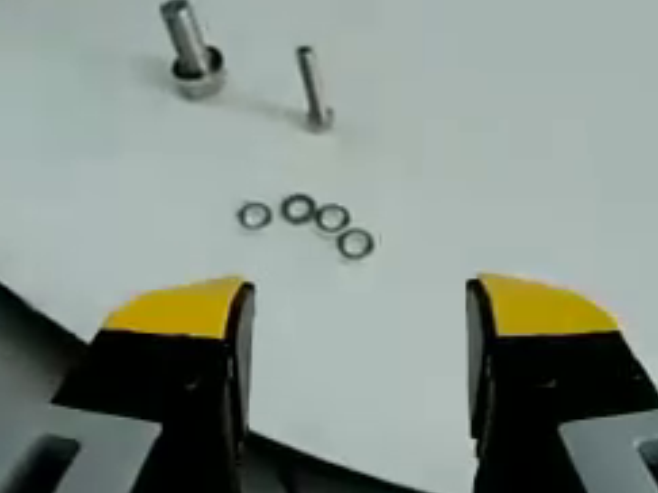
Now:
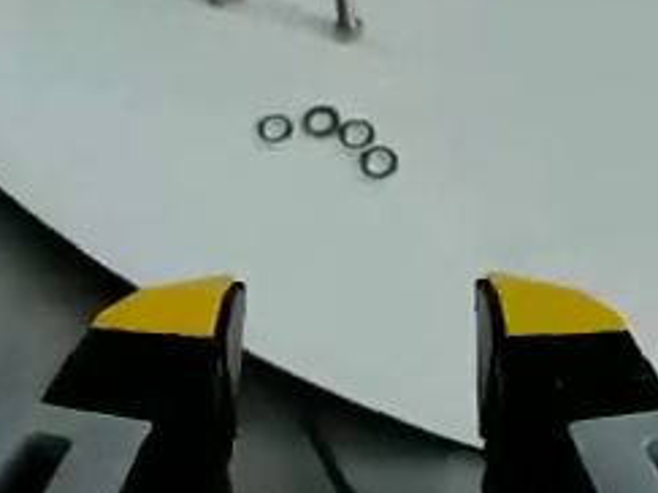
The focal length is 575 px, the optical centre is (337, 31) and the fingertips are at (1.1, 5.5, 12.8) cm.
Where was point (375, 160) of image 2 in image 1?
[351, 242]
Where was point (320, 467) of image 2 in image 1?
out of view
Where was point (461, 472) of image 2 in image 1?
out of view
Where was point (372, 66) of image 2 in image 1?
[345, 153]
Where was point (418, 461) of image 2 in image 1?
out of view
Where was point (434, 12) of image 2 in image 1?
[402, 97]
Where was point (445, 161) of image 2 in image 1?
[421, 234]
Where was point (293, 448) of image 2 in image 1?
out of view
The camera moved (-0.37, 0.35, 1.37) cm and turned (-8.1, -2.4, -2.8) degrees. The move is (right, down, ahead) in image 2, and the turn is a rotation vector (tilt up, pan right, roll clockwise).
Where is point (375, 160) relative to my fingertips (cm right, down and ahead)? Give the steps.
Match in image 1: (351, 242)
Lens distortion: small
Without the rotation = (351, 242) rotated by (8.1, 2.4, 2.8) degrees = (366, 155)
Parallax in x = 366 - 375 = -9 px, too small to triangulate
Estimated depth ≈ 27.8 cm
Right of the camera ≈ 1.9 cm
Down from the camera ≈ 6.4 cm
Offset = (right, down, depth) - fingertips = (1.9, 6.4, 27.8) - (1.1, 5.5, 12.8) = (0.8, 0.9, 15.0) cm
Between the fingers? no
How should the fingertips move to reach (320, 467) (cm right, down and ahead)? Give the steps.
Match in image 1: out of view, so can't triangulate
Estimated depth ≈ 17.9 cm
Right of the camera ≈ -0.7 cm
Down from the camera ≈ 17.3 cm
Offset = (right, down, depth) - fingertips = (-0.7, 17.3, 17.9) - (1.1, 5.5, 12.8) = (-1.8, 11.8, 5.1) cm
Between the fingers? no
